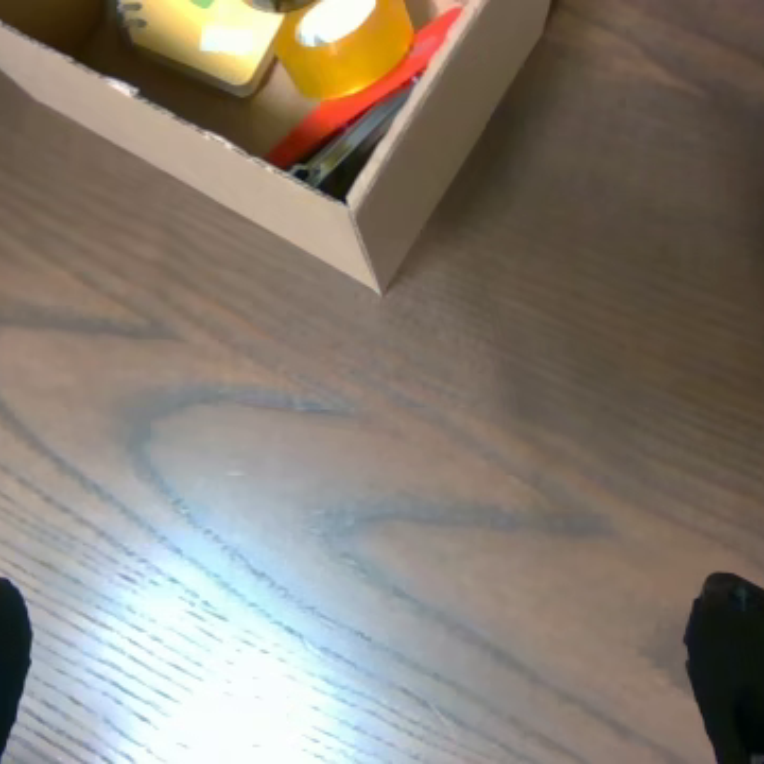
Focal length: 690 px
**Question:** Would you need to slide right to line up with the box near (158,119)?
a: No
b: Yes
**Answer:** a

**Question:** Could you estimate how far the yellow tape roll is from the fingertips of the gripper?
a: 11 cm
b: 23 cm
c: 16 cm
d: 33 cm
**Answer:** b

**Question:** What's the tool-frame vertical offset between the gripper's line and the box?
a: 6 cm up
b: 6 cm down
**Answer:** a

